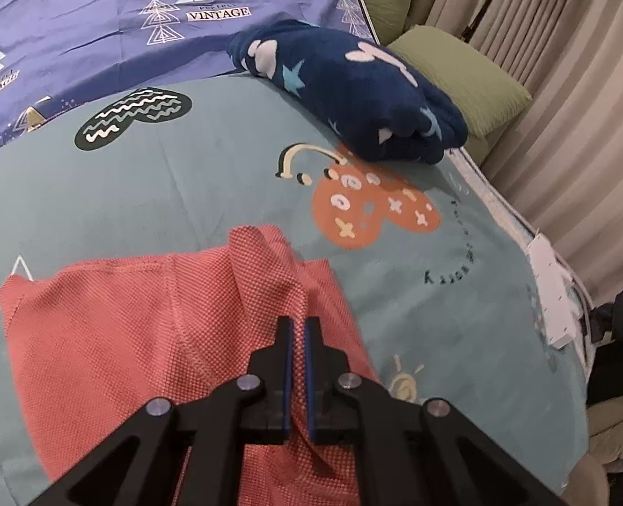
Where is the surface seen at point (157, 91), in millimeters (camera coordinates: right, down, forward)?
(-202, -217, 299)

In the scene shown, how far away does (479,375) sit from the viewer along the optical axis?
0.644ft

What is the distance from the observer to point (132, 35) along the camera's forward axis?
394mm

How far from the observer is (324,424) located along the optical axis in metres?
0.062

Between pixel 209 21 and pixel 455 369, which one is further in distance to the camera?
pixel 209 21

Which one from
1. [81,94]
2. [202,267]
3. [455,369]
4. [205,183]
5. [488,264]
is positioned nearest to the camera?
[202,267]

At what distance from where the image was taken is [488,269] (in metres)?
0.279

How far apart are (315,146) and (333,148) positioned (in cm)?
2.0

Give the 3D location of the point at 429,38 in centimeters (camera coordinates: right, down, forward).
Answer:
(46.7, -82.1, 81.4)

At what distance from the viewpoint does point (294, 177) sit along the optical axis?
0.838 feet

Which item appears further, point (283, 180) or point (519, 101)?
point (519, 101)

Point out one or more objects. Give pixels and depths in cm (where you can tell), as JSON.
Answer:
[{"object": "teal printed bedspread", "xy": [198, 192], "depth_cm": 22.1}, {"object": "small coral-pink mesh garment", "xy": [123, 347]}, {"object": "folded navy fleece blanket", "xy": [357, 94], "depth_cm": 25.4}, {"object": "purple tree-print sheet", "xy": [76, 28]}]

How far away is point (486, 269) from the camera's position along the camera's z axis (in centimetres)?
27.6

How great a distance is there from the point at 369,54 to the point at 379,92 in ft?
0.236

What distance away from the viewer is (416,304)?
21.3 centimetres

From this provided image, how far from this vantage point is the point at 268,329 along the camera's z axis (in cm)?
12.6

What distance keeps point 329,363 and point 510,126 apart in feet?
4.022

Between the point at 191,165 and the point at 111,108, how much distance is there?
17.7 centimetres
